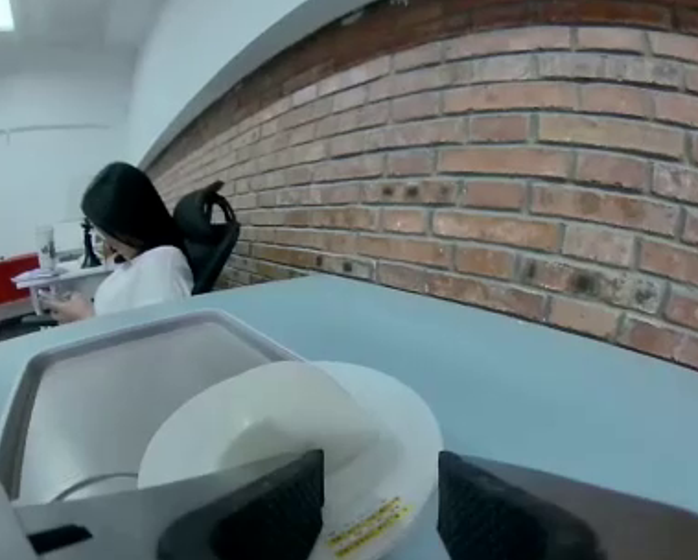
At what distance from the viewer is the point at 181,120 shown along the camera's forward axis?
1.324m

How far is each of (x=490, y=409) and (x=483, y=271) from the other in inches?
12.77

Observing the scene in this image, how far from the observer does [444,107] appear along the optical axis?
0.488m

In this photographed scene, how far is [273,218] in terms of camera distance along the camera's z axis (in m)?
0.921

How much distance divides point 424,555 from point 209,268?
27.42 inches

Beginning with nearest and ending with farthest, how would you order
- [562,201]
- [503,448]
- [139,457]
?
1. [139,457]
2. [503,448]
3. [562,201]

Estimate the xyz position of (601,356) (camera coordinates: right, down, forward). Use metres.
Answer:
(0.353, 0.098, 0.287)

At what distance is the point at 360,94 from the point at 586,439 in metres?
0.764

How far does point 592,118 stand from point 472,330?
0.394m

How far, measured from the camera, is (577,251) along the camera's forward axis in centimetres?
35.8

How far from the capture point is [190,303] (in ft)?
1.575

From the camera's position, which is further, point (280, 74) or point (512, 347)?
point (280, 74)

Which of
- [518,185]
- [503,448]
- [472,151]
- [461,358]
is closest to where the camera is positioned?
[503,448]

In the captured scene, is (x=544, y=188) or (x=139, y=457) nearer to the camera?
(x=139, y=457)

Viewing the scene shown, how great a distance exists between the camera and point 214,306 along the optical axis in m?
0.461

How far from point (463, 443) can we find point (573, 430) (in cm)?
10.4

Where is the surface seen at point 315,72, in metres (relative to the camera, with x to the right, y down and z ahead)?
(-0.105, -0.595, 0.720)

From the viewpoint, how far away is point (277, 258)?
93.3 centimetres

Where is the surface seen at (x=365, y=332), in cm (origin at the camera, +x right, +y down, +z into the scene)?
(2.2, 7.1, 36.9)

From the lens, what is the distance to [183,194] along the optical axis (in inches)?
63.17

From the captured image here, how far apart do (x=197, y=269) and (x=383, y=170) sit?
51.3 centimetres

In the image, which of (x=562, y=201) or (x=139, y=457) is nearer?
(x=139, y=457)

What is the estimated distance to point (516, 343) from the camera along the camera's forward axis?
333 mm
